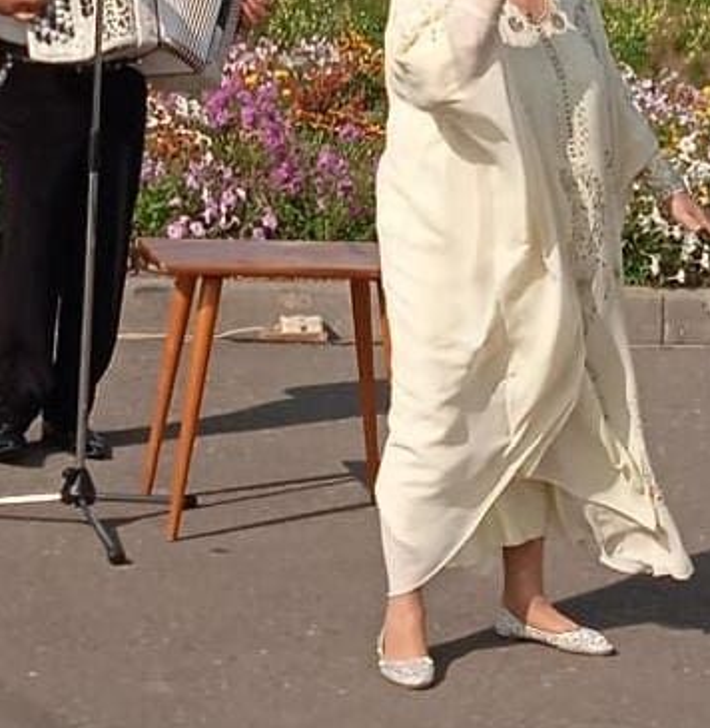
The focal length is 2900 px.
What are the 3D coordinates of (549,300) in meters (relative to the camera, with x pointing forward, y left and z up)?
(6.03, -0.40, 0.13)

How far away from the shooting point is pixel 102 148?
8.10 metres

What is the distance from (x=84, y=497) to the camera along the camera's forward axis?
24.3 ft

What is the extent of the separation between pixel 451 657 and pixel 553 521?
37 centimetres

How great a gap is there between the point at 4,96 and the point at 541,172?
242cm

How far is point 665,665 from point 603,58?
4.36 ft

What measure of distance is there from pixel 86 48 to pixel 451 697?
7.65 feet

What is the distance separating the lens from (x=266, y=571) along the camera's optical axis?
7085 mm

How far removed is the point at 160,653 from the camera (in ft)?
20.9

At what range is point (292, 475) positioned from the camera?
26.8 feet

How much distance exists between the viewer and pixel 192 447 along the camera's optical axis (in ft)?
24.8

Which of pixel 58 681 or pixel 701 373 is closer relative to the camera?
pixel 58 681

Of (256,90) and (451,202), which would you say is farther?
(256,90)

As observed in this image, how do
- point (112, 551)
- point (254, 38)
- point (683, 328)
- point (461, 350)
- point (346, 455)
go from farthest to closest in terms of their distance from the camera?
point (254, 38) → point (683, 328) → point (346, 455) → point (112, 551) → point (461, 350)

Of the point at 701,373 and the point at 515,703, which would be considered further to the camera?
the point at 701,373

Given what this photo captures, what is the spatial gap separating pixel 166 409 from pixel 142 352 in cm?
187

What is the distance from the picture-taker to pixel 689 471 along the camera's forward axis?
837cm

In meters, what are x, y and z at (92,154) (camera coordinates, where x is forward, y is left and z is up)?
(7.55, 0.68, 0.54)

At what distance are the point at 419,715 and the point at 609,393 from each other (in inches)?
32.3

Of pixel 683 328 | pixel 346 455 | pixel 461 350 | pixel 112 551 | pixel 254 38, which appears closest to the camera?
pixel 461 350

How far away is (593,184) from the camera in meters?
6.17

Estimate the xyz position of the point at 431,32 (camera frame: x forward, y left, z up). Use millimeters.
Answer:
(5798, -153, 663)

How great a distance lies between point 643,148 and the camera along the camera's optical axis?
20.9ft
